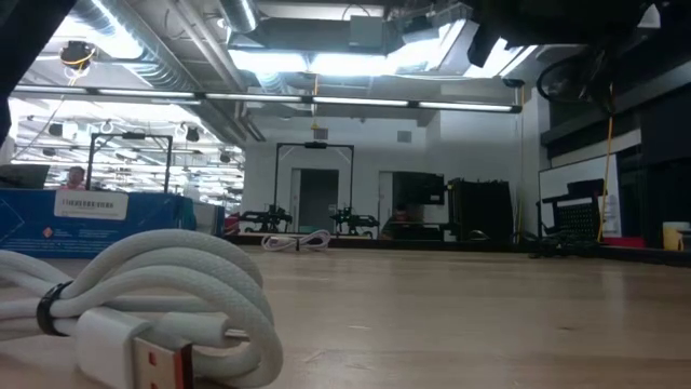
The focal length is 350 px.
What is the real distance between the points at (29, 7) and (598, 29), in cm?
50.9
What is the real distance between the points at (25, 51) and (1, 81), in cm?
4.0
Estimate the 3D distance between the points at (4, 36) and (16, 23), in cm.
1.7
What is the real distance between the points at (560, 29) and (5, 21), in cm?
49.8
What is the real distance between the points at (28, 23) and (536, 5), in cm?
46.4
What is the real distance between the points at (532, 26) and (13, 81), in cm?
50.9
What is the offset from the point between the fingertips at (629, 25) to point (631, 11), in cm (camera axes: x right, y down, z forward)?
-1.0, -0.3, -1.3
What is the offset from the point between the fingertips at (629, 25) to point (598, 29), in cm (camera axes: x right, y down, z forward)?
-1.5, -0.2, 1.0
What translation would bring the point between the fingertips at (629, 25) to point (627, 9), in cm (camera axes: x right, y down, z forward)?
-1.2, -0.5, -1.3
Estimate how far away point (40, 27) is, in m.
0.364
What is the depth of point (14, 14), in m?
0.341
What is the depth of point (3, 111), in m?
0.383
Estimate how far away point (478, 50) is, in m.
0.319
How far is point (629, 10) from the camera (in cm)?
23.7
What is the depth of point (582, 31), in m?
0.263
